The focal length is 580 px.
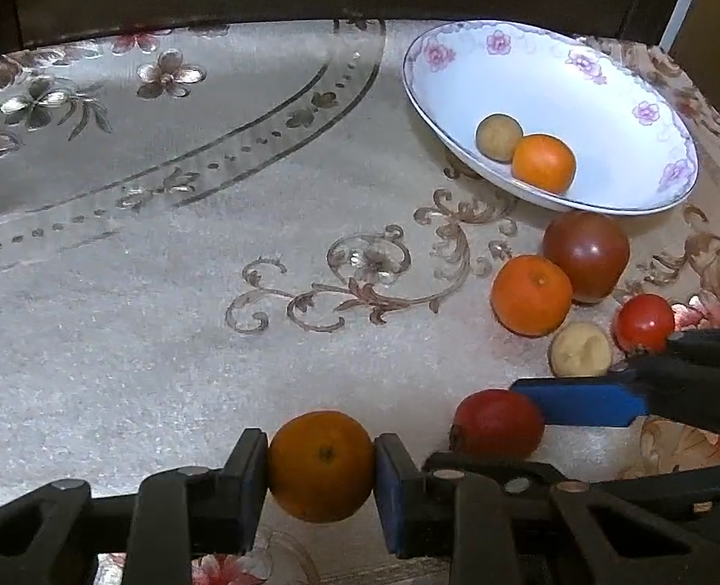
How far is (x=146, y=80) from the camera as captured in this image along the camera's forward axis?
31.6 centimetres

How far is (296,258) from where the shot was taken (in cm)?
25.6

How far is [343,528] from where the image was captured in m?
0.187

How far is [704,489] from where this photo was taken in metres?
0.115

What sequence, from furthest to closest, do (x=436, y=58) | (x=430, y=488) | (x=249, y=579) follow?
1. (x=436, y=58)
2. (x=249, y=579)
3. (x=430, y=488)

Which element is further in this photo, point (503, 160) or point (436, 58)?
point (436, 58)

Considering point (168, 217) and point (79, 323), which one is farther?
point (168, 217)

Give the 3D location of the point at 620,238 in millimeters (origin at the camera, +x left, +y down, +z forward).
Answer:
(-120, -25, 244)

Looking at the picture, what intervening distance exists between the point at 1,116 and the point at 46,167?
2.55 inches

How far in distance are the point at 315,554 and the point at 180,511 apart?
0.360 ft

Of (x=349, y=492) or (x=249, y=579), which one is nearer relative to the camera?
(x=349, y=492)

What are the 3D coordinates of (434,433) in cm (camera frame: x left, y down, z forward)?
(-2.9, 5.4, 21.5)

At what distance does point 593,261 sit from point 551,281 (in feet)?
0.083

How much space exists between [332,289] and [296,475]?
4.70 inches

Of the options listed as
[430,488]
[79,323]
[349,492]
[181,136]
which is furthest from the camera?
[181,136]

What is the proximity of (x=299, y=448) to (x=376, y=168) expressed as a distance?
0.630 feet

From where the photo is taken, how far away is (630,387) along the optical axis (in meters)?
0.177

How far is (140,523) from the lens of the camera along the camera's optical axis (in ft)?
0.260

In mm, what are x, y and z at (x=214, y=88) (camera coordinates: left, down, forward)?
(85, -122, 319)

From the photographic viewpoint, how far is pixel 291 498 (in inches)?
5.47

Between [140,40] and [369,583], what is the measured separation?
13.09 inches

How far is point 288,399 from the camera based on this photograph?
0.214 m

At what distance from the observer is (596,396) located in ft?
0.607
